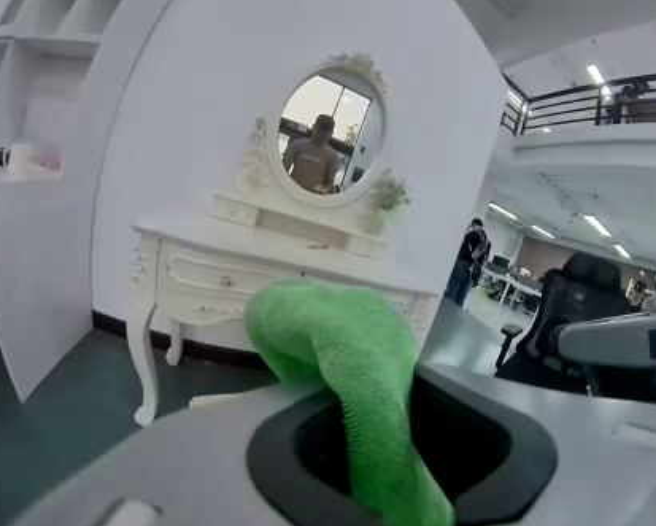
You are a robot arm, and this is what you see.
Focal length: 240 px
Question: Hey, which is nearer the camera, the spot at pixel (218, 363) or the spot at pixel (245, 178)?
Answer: spot at pixel (245, 178)

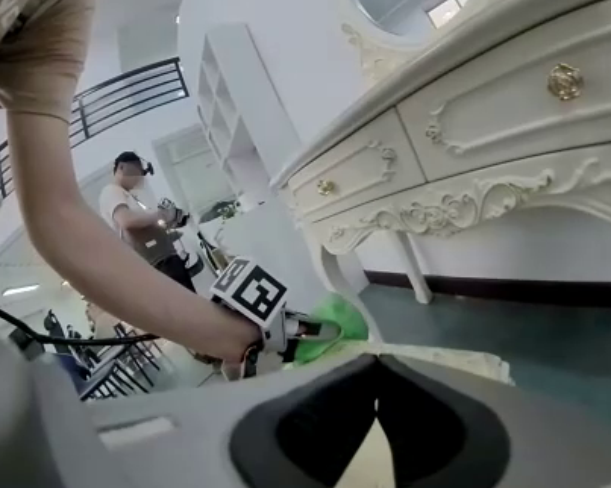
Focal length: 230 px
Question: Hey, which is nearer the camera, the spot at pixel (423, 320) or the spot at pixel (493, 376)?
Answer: spot at pixel (493, 376)

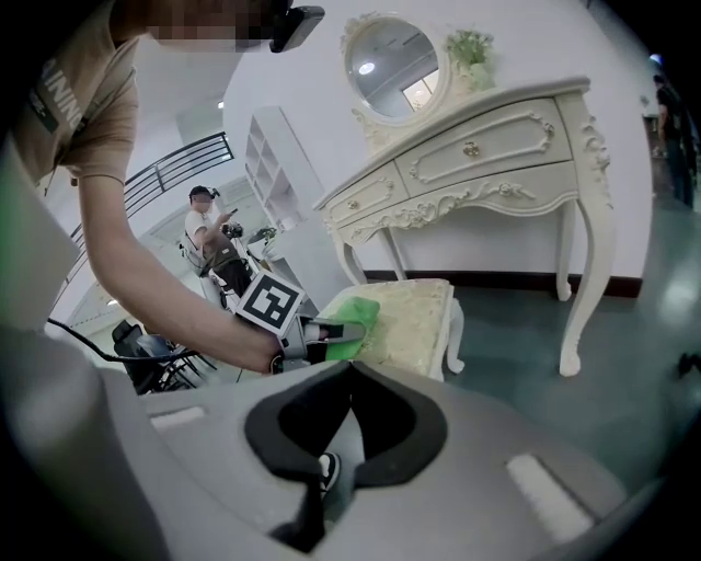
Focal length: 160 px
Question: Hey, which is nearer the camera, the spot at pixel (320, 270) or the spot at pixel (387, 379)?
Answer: spot at pixel (387, 379)

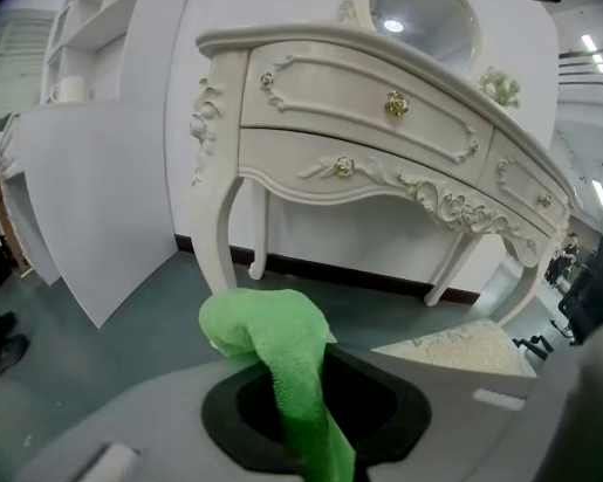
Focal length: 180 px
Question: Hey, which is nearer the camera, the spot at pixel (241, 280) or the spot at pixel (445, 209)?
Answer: spot at pixel (445, 209)

